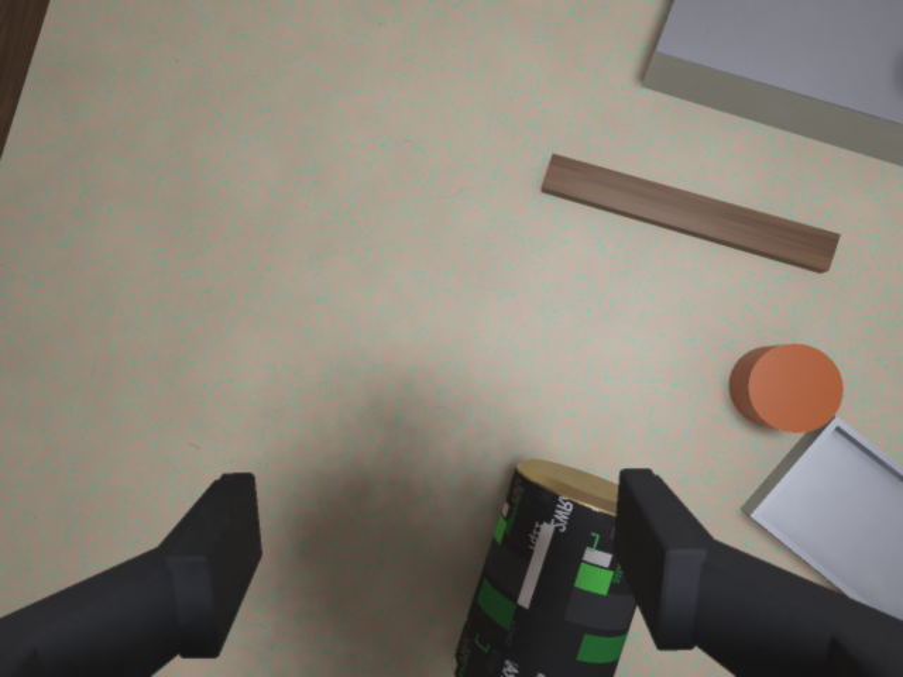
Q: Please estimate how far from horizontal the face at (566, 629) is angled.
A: 7°
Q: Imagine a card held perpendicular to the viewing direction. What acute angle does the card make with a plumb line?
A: 82°
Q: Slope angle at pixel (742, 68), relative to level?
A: 1°
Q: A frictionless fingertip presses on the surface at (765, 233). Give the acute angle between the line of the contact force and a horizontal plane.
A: 90°
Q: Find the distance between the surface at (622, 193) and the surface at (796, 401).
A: 14 cm
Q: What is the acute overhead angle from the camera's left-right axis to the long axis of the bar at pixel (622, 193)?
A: 19°
